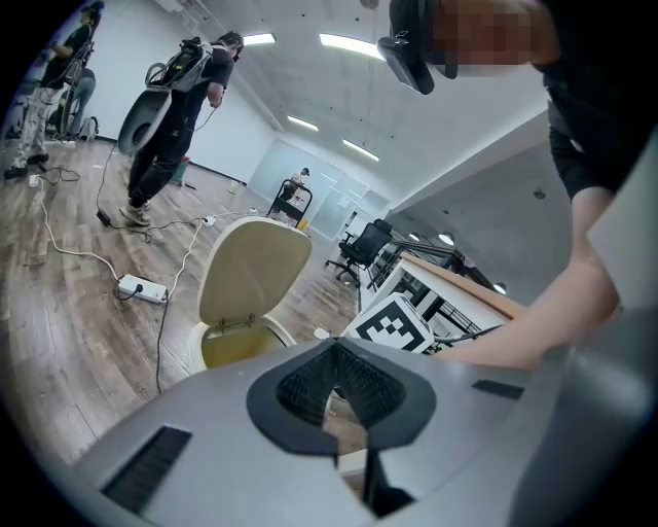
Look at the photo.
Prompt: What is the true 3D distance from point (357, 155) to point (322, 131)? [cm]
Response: 170.3 cm

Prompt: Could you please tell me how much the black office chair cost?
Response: The photo can't show its price.

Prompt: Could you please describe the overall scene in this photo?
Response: This is a bright indoor room with a wood-look floor, white walls and ceiling lights, seen from just behind a grey gripper. An open cream-coloured container with a lid stands ahead, with cables and a power strip on the floor to its left. Several people are in the room, some wearing equipment on their backs, and there is a black office chair further back.

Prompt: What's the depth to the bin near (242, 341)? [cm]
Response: 31.4 cm

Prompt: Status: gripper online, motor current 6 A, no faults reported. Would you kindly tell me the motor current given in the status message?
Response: The motor current is 6 A.

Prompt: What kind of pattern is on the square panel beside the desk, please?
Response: A black-and-white blocky marker pattern.

